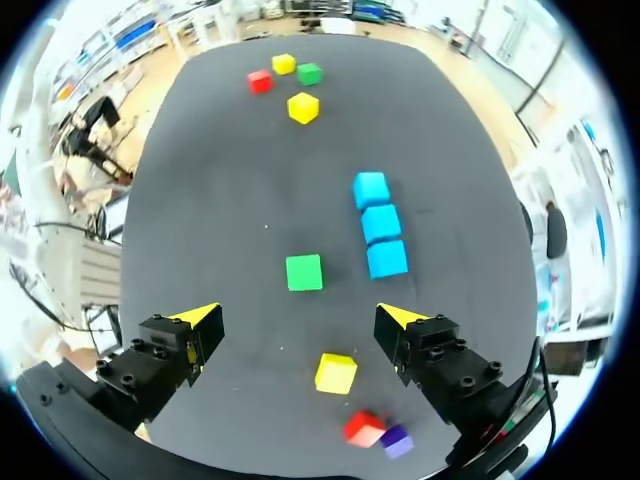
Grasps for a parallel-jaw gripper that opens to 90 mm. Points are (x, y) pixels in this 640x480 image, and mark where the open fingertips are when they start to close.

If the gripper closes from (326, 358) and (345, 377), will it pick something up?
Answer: No

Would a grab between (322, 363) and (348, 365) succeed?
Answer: No

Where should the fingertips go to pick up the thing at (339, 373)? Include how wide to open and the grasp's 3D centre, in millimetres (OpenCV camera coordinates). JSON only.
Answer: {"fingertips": [[307, 365], [358, 373]], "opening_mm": 53, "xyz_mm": [27, 136, 176]}

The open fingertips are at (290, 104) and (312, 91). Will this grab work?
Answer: No

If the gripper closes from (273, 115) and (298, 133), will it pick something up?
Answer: No

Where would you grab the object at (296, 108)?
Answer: [[284, 105], [316, 124]]

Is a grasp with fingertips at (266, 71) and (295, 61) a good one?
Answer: Yes

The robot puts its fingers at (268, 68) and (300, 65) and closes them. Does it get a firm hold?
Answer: Yes

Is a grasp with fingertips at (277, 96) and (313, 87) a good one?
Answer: No

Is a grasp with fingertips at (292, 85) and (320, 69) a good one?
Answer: Yes

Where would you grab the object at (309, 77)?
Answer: [[290, 82], [324, 72]]

